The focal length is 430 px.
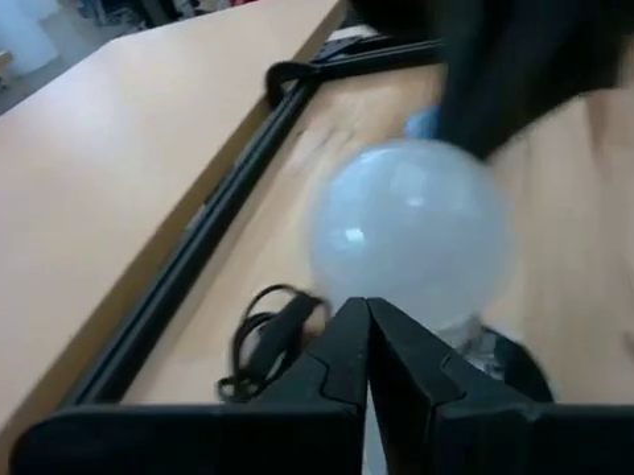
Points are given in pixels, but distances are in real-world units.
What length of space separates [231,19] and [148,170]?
0.57 metres

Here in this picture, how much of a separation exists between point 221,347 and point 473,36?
235mm

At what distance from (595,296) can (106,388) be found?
0.30 meters

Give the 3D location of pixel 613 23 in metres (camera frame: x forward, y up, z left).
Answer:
(0.133, 0.068, -0.094)

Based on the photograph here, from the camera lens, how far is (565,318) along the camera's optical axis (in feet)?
0.73

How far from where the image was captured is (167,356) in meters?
0.30

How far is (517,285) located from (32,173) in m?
0.67

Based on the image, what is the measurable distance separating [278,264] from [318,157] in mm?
137

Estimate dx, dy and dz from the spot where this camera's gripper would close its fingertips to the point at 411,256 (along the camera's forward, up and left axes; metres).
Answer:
(0.015, 0.015, -0.014)

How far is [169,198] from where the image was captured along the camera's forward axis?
0.44 meters

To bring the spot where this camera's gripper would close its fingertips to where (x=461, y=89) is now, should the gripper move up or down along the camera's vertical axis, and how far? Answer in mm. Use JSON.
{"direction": "up", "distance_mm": 72}

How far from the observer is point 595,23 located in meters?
0.13

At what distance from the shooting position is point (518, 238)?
27.2cm

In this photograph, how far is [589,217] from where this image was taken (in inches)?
10.47

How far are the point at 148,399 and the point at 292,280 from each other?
12.2cm

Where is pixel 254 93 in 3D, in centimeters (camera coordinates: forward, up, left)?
(57.4, 19.3, 8.3)

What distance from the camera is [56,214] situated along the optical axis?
0.51m

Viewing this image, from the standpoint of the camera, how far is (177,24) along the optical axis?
1084 millimetres

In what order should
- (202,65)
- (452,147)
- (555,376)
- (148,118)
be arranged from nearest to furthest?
(452,147) → (555,376) → (148,118) → (202,65)

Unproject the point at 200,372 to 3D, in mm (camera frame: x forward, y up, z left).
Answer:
(279, -88, 76)

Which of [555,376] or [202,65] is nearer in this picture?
[555,376]

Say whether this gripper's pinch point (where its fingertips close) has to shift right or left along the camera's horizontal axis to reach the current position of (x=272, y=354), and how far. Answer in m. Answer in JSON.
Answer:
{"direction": "left", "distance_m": 0.039}

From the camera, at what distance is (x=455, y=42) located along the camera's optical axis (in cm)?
15.0

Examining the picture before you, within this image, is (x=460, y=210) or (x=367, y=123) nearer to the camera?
(x=460, y=210)

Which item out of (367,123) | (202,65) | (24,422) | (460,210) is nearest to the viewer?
(460,210)

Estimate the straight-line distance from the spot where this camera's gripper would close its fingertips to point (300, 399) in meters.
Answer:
0.05

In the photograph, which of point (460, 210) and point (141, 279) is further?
point (141, 279)
